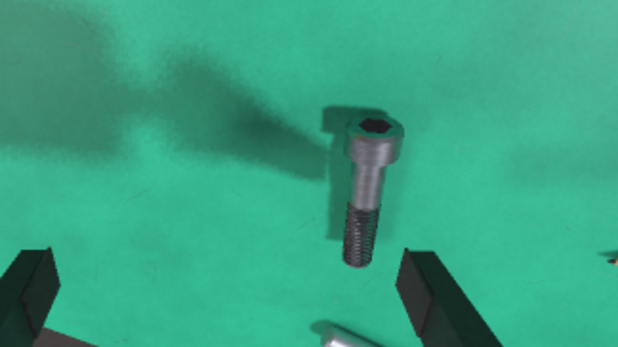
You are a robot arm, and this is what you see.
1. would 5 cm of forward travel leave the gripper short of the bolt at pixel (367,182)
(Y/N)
N
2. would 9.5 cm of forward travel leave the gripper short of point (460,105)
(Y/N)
N
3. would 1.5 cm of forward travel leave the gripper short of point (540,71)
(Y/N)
Y
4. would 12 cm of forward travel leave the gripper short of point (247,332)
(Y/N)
N
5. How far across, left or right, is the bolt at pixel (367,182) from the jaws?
0.046 m right
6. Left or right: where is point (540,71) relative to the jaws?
right
